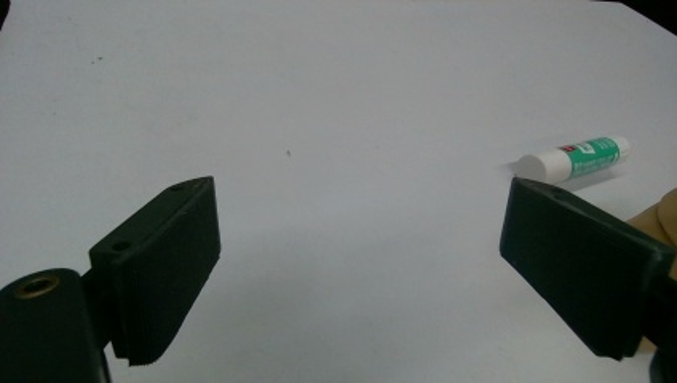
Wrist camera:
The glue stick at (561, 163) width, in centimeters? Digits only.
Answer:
2.2
